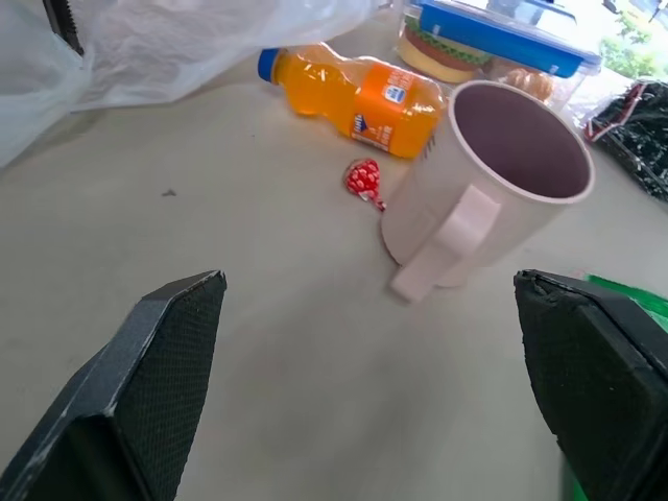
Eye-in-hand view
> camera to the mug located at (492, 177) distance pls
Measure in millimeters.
Maybe 180 millimeters.
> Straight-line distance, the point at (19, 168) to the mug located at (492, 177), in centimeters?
They're about 26.0 centimeters apart.
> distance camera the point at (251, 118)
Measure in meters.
Roughly 0.311 meters.
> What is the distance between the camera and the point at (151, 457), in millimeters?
64 millimeters.
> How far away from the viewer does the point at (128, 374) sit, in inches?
About 2.4 inches.
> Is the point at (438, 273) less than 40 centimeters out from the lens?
yes
